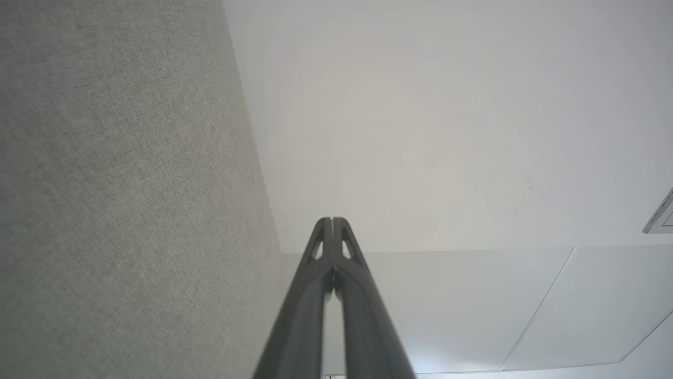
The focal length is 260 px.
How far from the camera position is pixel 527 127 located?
516 mm

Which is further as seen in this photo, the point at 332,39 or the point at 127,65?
the point at 332,39

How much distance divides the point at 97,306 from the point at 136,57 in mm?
159

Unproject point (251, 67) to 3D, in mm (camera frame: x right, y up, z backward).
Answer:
(-175, 272, -517)

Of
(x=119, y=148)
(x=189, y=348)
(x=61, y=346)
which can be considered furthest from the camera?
(x=189, y=348)

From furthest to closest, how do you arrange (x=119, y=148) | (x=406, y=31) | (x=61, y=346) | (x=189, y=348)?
(x=406, y=31) → (x=189, y=348) → (x=119, y=148) → (x=61, y=346)

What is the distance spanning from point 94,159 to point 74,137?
15 mm

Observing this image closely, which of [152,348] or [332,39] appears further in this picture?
[332,39]

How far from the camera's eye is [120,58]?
154mm

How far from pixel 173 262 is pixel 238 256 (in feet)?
0.380

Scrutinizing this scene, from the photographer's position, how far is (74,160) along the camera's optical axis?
12.6cm

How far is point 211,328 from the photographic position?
24.0cm

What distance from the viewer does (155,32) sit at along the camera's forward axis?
186 mm

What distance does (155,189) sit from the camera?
7.09 inches

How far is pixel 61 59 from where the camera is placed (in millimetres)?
119

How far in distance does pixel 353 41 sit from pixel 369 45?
0.105ft

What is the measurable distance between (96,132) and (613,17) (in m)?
0.717

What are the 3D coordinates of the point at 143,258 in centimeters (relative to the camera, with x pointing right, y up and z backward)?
(-12.9, -3.8, -16.7)

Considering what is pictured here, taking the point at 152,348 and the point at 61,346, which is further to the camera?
the point at 152,348

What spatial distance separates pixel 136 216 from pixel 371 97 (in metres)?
0.461

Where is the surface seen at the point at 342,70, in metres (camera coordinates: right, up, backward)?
(0.009, 0.254, -0.498)

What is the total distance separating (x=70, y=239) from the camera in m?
0.123

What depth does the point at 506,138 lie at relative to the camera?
0.530 meters
